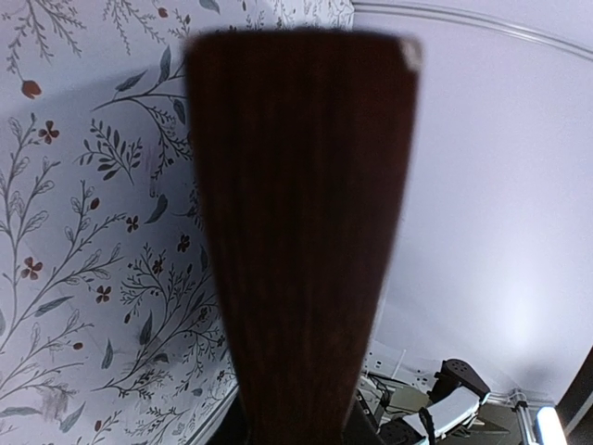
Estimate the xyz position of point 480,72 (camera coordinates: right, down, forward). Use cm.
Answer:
(45.3, -35.3, 62.1)

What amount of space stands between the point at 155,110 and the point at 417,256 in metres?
0.745

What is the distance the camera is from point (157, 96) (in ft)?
0.656

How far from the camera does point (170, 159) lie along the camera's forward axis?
230 mm

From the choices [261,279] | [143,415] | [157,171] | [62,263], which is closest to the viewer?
[261,279]

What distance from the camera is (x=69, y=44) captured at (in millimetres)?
124

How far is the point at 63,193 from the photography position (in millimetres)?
147

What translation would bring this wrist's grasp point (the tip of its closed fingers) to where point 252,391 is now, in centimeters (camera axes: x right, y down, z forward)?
(-0.9, -1.6, -3.5)

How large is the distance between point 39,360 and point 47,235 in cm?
8.1

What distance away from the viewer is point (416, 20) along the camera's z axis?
64.3cm

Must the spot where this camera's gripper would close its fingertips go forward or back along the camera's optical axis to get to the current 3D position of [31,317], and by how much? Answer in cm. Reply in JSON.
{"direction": "forward", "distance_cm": 4.0}

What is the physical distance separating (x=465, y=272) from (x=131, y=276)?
0.795 m

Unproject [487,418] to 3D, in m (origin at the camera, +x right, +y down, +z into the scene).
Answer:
(0.620, 0.640, 0.738)

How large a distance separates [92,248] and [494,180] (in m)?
0.805

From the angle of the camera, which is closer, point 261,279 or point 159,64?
point 261,279

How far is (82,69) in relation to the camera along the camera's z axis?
0.138m

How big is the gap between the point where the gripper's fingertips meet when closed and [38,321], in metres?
0.158

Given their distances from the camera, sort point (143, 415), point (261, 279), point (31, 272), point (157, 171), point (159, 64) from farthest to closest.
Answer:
point (143, 415)
point (157, 171)
point (159, 64)
point (31, 272)
point (261, 279)

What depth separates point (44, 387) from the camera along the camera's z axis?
14.0 cm

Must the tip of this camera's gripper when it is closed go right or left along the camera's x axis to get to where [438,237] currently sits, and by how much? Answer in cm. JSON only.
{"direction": "right", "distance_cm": 37.2}

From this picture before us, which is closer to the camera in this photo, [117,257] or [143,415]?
[117,257]

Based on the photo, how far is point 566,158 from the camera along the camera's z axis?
0.581 metres

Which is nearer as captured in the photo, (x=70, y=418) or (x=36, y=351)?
(x=36, y=351)

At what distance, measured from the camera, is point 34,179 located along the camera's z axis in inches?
5.03

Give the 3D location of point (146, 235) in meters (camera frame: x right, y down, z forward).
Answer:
(-0.111, 0.013, 0.222)

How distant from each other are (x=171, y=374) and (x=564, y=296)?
3.147 feet

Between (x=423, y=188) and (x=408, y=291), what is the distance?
0.288 meters
